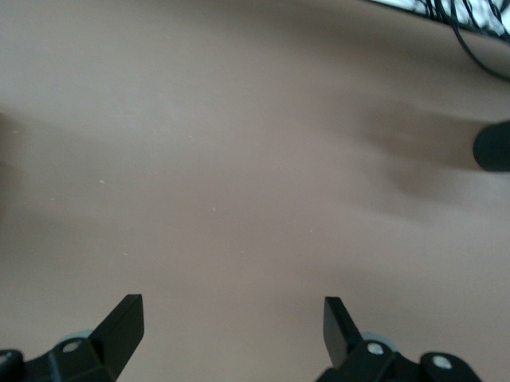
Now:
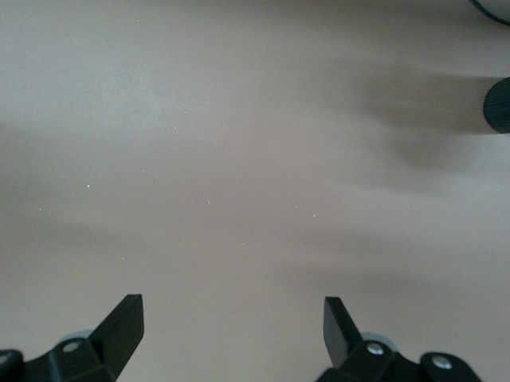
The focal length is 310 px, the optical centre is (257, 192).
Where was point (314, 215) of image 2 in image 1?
[311, 230]
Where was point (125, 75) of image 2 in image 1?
[150, 83]
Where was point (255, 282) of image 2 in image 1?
[249, 290]
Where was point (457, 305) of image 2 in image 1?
[439, 331]
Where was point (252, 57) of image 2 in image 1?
[268, 80]
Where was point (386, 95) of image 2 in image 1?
[386, 127]
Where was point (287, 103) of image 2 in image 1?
[296, 124]
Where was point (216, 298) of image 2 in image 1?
[210, 302]
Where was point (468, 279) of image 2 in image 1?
[451, 306]
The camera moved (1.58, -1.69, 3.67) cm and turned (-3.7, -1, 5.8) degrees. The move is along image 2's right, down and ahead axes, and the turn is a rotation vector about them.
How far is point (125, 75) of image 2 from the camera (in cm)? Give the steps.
Same point in image 1: (150, 83)
Lens distortion: small
With the camera's turn undone = (150, 83) rotated by (3.7, 1, -5.8) degrees = (142, 72)
Shift in x = 142 − 125 = 17 px
Pixels from centre = 142 − 257 = -115 px
Depth = (focal length × move right − pixels from centre × move ahead) ÷ shift = (310 × 1.58 − (-115) × 3.67) ÷ 17 = (489.8 − (-422.05)) ÷ 17 = 911.85 ÷ 17 = 53.6 cm
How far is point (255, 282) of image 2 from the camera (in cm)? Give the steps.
Same point in image 1: (249, 290)
Lens distortion: small
With the camera's turn undone = (249, 290) rotated by (3.7, 1, -5.8) degrees = (263, 268)
Shift in y = 268 − 282 = -14 px
Pixels from centre = 268 − 192 = 76 px
Depth = (focal length × move down − pixels from centre × move ahead) ÷ shift = (310 × (-1.69) − 76 × 3.67) ÷ (-14) = (-523.9 − 278.92) ÷ (-14) = -802.82 ÷ (-14) = 57.3 cm
